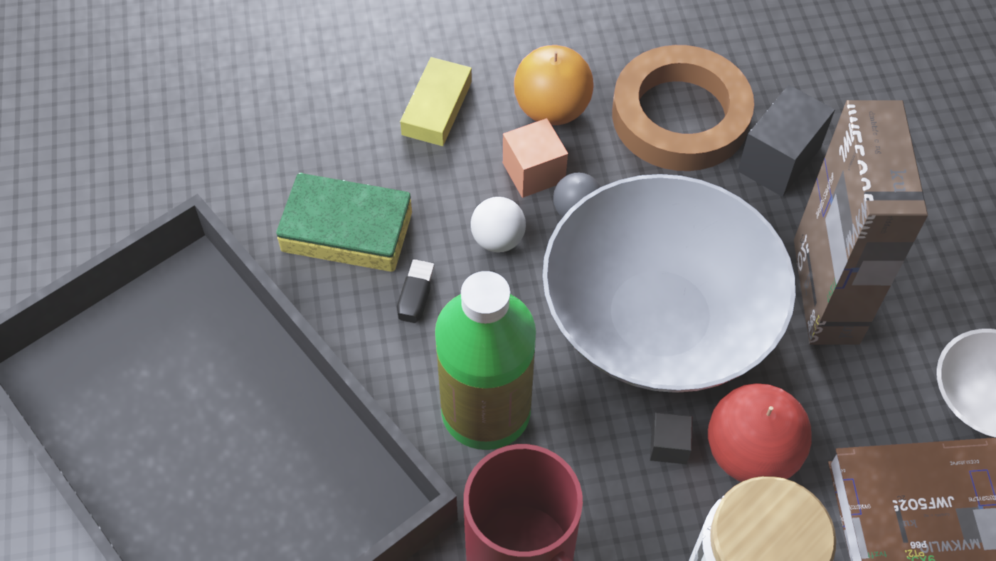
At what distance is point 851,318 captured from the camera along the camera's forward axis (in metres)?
0.914

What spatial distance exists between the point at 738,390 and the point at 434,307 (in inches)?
9.51

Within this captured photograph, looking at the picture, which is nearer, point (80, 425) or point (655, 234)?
point (80, 425)

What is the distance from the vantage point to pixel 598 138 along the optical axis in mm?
1050

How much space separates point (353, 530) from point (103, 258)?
27.9 centimetres

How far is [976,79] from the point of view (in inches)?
42.75

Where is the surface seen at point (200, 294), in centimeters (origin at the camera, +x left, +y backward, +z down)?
(22.9, -96.5, 1.1)

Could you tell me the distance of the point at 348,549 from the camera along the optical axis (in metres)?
0.860

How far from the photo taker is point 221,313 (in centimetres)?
95.7

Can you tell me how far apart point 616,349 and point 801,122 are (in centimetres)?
24.1

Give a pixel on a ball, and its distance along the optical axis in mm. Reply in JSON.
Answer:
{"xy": [498, 224], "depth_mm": 957}

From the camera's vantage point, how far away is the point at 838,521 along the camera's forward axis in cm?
87.6

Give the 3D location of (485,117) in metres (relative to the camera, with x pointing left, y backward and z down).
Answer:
(0.011, -1.061, -0.137)

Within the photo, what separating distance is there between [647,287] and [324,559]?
31.9 cm

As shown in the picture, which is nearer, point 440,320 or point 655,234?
point 440,320

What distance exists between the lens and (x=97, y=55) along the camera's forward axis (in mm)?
1094

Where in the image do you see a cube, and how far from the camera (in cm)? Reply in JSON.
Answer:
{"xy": [534, 157], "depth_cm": 99.1}

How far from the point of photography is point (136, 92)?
1.073m

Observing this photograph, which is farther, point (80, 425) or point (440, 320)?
point (80, 425)
